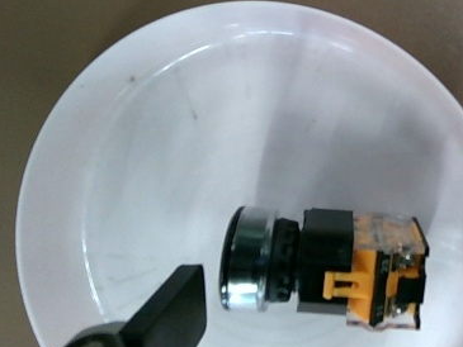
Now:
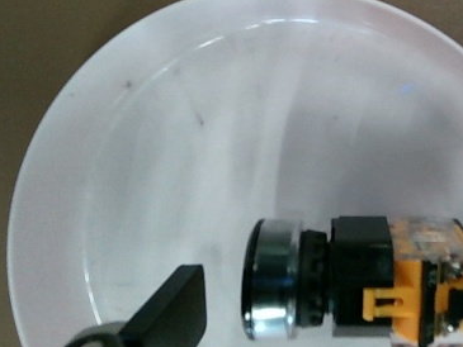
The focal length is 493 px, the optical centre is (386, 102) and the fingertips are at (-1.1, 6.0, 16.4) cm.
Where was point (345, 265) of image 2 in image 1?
[310, 251]
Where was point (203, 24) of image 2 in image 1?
[202, 31]
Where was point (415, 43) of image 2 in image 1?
[387, 62]
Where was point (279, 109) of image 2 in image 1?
[265, 110]
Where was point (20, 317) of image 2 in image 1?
[26, 285]
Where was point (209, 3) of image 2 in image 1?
[208, 13]
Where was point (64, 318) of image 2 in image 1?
[62, 285]
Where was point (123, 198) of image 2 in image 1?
[121, 180]
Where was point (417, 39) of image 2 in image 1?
[389, 59]
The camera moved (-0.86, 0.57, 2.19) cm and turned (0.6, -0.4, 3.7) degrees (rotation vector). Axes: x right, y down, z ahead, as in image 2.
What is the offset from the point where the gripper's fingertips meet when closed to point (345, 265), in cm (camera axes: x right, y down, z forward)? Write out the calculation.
Same point in image 1: (310, 251)
Lens distortion: small
Corrected for the turn = (310, 251) rotated by (-0.6, 0.4, -3.7) degrees = (323, 261)
Shift in x = 323 - 345 = -22 px
Pixels from centre = 323 - 386 = -63 px
Depth = (focal length · move right - pixels from centre · move ahead) / shift = (493 · (-0.86) - (-63) · 2.19) / (-22) = (-423.98 - (-137.97)) / (-22) = -286.01 / (-22) = 13.0 cm
Right of the camera = (x - centre x) · depth / focal length = (345 - 386) · 13.0 / 493 = -1.1 cm
Down from the camera = (y - centre y) · depth / focal length = (265 - 102) · 13.0 / 493 = 4.3 cm
From the fingertips = (right, down, depth) - fingertips = (-1.1, 4.3, 13.0) - (-1.1, 6.0, 16.4) = (0.0, -1.7, -3.4) cm
Between the fingers? no
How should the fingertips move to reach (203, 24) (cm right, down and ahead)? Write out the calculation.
Same point in image 1: (202, 31)
Lens distortion: small
Corrected for the turn = (202, 31) rotated by (-0.6, 0.4, -3.7) degrees = (202, 48)
Shift in y = 48 - 24 = 24 px
Pixels from centre = 48 - 102 = -54 px
Depth = (focal length · move down - pixels from centre · move ahead) / shift = (493 · 0.57 - (-54) · 2.19) / 24 = (281.01 - (-118.26)) / 24 = 399.27 / 24 = 16.6 cm
Right of the camera = (x - centre x) · depth / focal length = (203 - 386) · 16.6 / 493 = -6.2 cm
Down from the camera = (y - centre y) · depth / focal length = (24 - 102) · 16.6 / 493 = -2.6 cm
From the fingertips = (right, down, depth) - fingertips = (-6.2, -2.6, 16.6) - (-1.1, 6.0, 16.4) = (-5.1, -8.6, 0.2) cm
Between the fingers? no
